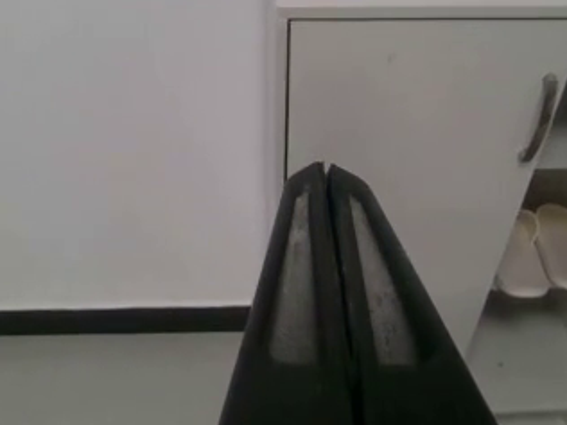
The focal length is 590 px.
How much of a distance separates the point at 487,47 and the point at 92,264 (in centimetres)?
74.8

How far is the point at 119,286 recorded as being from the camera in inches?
40.25

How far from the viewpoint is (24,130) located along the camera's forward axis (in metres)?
0.80

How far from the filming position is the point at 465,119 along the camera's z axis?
1.621ft

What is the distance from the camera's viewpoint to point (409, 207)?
1.824ft

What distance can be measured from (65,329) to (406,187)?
2.574ft

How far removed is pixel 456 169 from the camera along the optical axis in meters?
0.53

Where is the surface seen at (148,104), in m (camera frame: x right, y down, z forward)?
(-0.181, -0.144, 0.780)

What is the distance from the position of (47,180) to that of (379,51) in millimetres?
595

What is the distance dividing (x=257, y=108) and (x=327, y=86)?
333 mm

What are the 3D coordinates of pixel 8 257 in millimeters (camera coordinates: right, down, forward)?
(-455, 74, 961)

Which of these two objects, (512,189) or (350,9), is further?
(512,189)

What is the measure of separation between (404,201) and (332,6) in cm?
20.9

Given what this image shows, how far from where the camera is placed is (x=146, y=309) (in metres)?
1.06

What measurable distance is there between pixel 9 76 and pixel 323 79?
1.590 feet

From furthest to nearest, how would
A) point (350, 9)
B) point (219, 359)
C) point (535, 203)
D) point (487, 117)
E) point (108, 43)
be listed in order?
point (219, 359) > point (535, 203) > point (108, 43) > point (487, 117) > point (350, 9)

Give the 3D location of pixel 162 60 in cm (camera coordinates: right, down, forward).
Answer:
(-15.3, -19.2, 73.7)

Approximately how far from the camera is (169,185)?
34.48 inches

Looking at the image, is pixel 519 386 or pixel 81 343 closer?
pixel 519 386

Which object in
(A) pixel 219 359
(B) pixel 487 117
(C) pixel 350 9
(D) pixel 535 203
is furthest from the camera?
(A) pixel 219 359

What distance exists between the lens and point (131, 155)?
83.4 centimetres

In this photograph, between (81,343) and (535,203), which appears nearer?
(535,203)

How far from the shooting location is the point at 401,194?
54.3 cm
